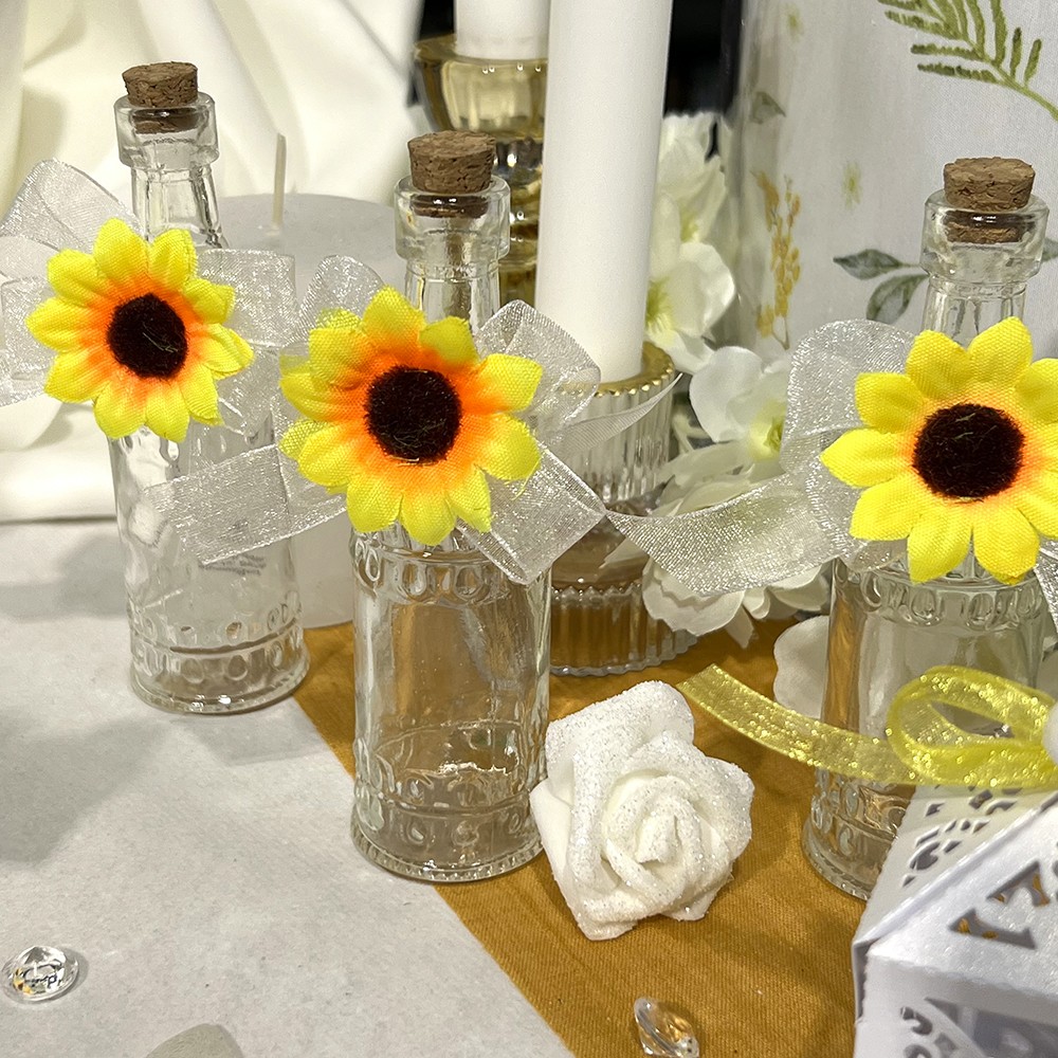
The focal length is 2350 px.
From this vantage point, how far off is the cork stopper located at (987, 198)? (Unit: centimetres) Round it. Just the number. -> 36
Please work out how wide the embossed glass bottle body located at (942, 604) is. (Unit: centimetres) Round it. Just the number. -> 4
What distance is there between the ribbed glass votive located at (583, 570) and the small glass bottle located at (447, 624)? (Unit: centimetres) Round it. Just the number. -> 6
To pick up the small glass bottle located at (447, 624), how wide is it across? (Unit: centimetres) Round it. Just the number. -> 3
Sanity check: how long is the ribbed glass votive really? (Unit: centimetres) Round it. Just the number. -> 7
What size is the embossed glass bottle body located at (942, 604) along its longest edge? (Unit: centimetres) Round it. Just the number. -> 12
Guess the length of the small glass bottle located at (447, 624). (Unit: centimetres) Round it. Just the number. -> 13
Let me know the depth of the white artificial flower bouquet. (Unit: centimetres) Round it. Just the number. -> 45
